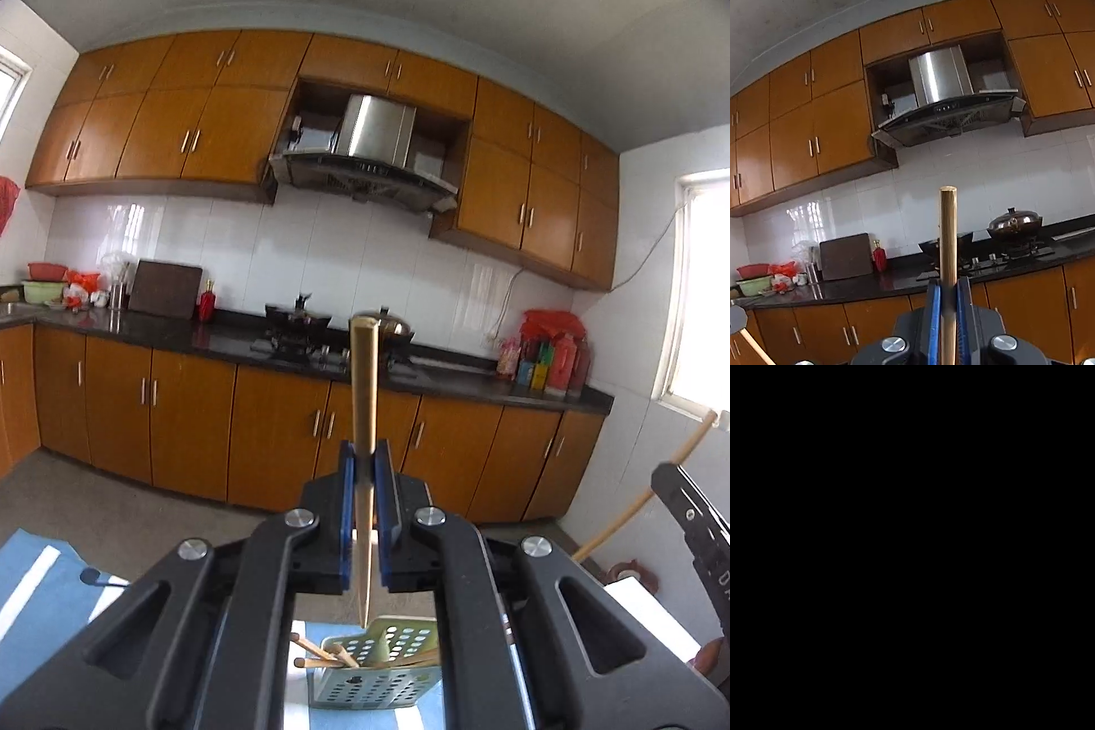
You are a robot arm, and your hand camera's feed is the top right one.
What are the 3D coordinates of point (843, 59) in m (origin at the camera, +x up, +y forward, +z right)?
(0.850, 1.845, -0.486)

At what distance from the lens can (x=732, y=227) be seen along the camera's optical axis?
7.524 ft

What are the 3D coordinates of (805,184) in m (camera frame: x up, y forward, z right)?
(-0.002, 1.935, -0.748)

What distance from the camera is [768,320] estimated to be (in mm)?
1582

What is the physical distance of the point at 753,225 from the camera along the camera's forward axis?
7.904 feet

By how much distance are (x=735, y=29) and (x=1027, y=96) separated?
2131mm

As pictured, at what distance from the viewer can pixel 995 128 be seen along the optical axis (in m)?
1.898

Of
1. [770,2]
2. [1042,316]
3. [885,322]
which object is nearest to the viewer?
[1042,316]

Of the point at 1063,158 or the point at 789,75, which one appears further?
the point at 789,75

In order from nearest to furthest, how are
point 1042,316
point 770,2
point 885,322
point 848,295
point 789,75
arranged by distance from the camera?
point 1042,316 < point 885,322 < point 848,295 < point 770,2 < point 789,75

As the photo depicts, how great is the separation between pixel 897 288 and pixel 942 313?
136.6 centimetres

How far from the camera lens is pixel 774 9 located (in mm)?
1690

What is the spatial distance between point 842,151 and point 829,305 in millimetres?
901

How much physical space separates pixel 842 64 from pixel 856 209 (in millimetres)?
1037

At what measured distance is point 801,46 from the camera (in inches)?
79.66

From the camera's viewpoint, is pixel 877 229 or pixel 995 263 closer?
pixel 995 263

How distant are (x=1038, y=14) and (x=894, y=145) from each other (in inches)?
51.17

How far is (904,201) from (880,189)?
0.677 feet

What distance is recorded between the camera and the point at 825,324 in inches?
57.39

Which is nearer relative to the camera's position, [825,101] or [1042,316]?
[1042,316]

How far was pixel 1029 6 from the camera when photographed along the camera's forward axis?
154.5 cm

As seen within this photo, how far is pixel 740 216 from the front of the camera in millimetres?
2390

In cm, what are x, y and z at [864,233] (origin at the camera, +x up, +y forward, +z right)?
(-35.6, 202.9, -34.6)
